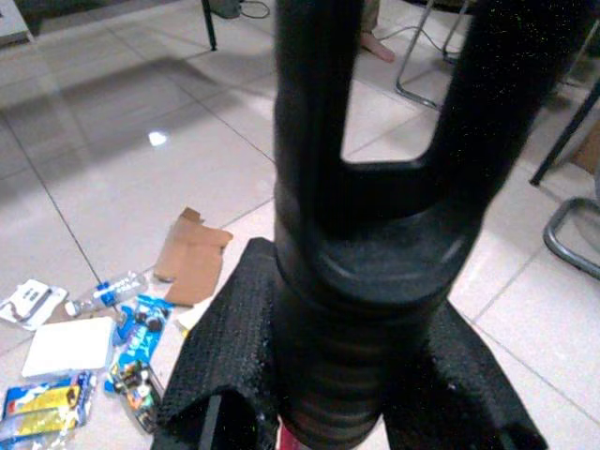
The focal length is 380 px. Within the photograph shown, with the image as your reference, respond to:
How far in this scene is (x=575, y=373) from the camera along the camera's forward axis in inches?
28.22

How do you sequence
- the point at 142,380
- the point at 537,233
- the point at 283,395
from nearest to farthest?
the point at 283,395
the point at 142,380
the point at 537,233

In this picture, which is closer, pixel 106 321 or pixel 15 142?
pixel 106 321

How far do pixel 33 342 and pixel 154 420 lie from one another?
28.8 cm

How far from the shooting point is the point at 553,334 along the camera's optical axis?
0.77 meters

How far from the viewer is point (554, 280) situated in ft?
2.77

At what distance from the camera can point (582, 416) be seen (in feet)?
2.20

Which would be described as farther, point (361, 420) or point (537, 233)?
point (537, 233)

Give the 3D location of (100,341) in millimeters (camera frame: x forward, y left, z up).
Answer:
(710, 375, -227)

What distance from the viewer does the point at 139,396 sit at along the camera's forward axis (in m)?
0.66

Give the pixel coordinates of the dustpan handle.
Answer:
(375,187)

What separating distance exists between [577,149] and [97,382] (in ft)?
4.39

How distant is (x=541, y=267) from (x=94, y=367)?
0.96 m

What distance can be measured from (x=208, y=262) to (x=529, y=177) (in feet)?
2.93

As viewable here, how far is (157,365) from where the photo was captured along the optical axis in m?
0.70

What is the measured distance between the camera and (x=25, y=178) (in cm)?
103.8

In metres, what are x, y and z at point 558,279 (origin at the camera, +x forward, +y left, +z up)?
(0.846, -0.578, -0.132)

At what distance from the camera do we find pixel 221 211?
0.96 metres
